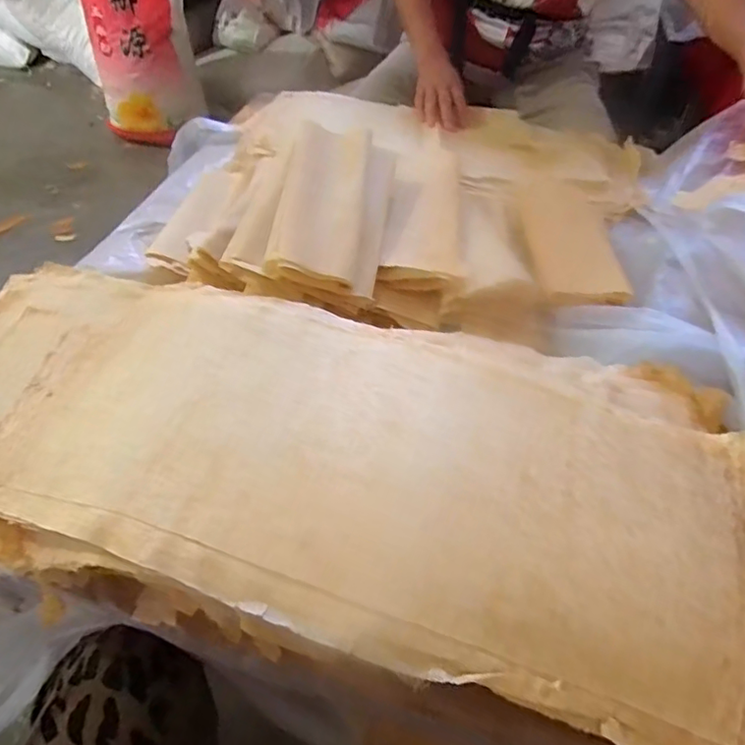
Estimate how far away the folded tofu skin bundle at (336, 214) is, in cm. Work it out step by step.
Endpoints: (358, 130), (323, 301)
Real size: about 21.2 cm
Size in the image = sqrt((358 - 323)^2 + (301 - 130)^2) = 175 px
Focal length: about 560 px
Distance from the camera = focal length * real size / size in the image = 560 * 21.2 / 175 = 67.8 cm
